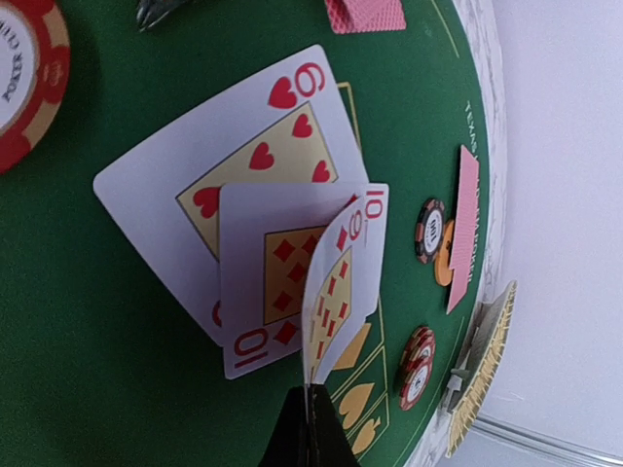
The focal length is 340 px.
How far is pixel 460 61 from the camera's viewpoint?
0.21 m

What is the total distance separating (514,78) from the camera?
331mm

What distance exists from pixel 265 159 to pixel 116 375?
7.5 cm

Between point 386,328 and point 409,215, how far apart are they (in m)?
0.06

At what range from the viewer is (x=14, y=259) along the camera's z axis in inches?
2.08

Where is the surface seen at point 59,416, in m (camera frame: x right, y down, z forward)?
(-0.063, 0.048, 0.061)

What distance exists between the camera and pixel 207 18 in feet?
0.25

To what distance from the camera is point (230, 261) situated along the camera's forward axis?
3.75 inches

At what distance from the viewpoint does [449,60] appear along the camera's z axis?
0.19 meters

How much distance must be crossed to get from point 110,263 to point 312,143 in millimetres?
74

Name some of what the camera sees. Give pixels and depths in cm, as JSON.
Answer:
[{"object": "green mat", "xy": [88, 370], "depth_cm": 6.7}]

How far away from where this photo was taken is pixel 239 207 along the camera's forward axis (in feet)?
0.31

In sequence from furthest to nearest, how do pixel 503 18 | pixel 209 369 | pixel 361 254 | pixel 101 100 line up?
pixel 503 18, pixel 361 254, pixel 209 369, pixel 101 100

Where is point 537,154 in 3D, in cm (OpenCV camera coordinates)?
(29.9, -9.8, 34.9)

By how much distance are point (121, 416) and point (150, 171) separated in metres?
0.07

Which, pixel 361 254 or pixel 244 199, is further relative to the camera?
pixel 361 254

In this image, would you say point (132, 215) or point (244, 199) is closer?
point (132, 215)

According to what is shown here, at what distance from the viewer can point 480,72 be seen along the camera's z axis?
254 millimetres
